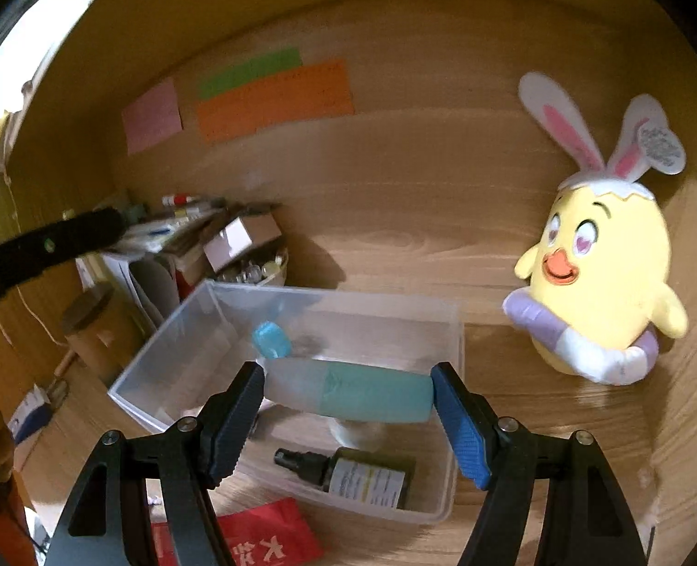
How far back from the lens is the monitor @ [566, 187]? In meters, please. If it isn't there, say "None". None
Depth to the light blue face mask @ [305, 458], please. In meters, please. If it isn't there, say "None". None
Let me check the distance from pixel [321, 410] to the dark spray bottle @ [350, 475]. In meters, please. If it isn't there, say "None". 0.070
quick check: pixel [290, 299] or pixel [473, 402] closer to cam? pixel [473, 402]
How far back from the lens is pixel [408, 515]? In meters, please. 0.095
